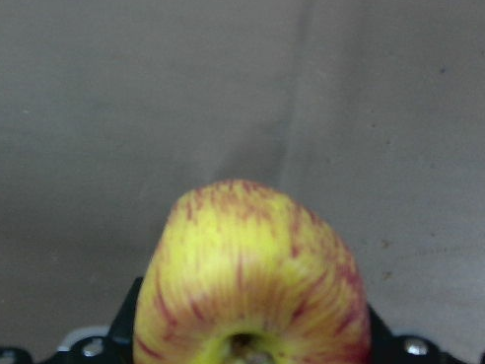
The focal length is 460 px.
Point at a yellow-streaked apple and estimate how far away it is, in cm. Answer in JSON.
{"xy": [250, 302], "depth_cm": 10.7}
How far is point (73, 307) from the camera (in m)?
0.19
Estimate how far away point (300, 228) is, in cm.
11.7
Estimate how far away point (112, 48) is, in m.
0.18
